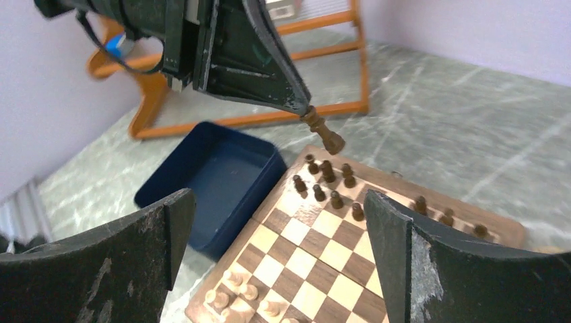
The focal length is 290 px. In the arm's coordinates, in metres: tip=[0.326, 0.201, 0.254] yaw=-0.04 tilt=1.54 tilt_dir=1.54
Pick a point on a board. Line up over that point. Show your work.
Board: at (302, 238)
Going straight down, the gripper lands at: (345, 297)
Offset right in the image ≈ -0.046 m
Offset up in the image ≈ 0.073 m
Image right, in the arm's axes = (cos(yaw), sin(yaw)) = (cos(-0.04), sin(-0.04)) = (0.999, -0.040)
Image up, in the arm's axes = (-sin(yaw), cos(yaw)) = (0.040, 0.999)
Move = offset right × image right + offset up × image up = -0.046 × (0.999, -0.040) + 0.073 × (0.040, 0.999) = (-0.043, 0.075) m
Goal = tip + move = (0.326, 0.201) + (-0.043, 0.075) = (0.283, 0.276) m
Distance to move = √((-0.043)² + 0.075²) = 0.086 m
Lined up to begin with (within 0.02 m)? 0.086 ≥ 0.02, so no
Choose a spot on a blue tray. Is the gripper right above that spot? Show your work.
Blue tray: at (223, 163)
Going straight down, the gripper lands at: (345, 297)
Offset right in the image ≈ -0.195 m
Offset up in the image ≈ 0.241 m
Image right, in the arm's axes = (cos(yaw), sin(yaw)) = (cos(-0.04), sin(-0.04)) = (0.999, -0.040)
Image up, in the arm's axes = (-sin(yaw), cos(yaw)) = (0.040, 0.999)
Move = offset right × image right + offset up × image up = -0.195 × (0.999, -0.040) + 0.241 × (0.040, 0.999) = (-0.185, 0.249) m
Goal = tip + move = (0.326, 0.201) + (-0.185, 0.249) = (0.141, 0.450) m
Distance to move = √((-0.185)² + 0.249²) = 0.310 m
Lined up (within 0.02 m)? 0.310 ≥ 0.02, so no
